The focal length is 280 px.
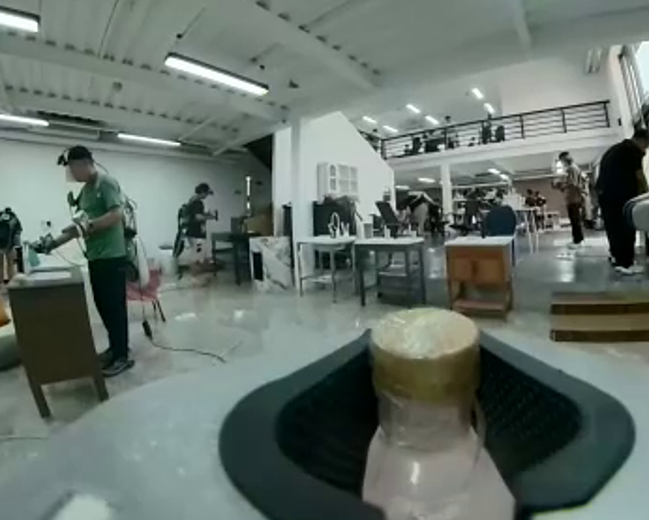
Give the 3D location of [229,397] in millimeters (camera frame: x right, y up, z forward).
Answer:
(-625, -870, 1858)

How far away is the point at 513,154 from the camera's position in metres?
6.07

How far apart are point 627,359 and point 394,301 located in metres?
2.49

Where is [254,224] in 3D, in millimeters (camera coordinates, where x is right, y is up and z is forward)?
(-1259, 606, 5218)

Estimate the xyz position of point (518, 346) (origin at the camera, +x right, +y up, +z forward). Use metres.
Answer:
(1.429, -0.747, 1.864)

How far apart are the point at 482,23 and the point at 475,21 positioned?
92 mm

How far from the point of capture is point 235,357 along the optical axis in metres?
2.42

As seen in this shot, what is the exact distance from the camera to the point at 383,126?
7139 mm

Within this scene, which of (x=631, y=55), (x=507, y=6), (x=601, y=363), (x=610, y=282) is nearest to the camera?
(x=601, y=363)

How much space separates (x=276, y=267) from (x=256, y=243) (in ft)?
1.58

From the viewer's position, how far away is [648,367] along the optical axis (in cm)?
103.9

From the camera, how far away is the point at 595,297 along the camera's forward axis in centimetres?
180.4

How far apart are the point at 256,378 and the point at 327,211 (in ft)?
8.76

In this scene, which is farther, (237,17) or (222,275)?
(222,275)

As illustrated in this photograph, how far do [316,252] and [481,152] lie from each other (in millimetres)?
5150

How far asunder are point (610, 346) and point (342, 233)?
3311 mm

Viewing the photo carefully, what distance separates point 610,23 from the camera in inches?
44.24

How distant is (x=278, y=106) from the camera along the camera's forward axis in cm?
436.5

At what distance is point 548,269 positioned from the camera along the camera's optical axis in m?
2.72

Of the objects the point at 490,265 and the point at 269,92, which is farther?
the point at 269,92

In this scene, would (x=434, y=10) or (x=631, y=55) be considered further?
(x=631, y=55)

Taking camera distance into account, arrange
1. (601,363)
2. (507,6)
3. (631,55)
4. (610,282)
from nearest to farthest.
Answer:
(601,363) → (507,6) → (610,282) → (631,55)

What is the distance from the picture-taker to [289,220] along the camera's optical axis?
4.94m
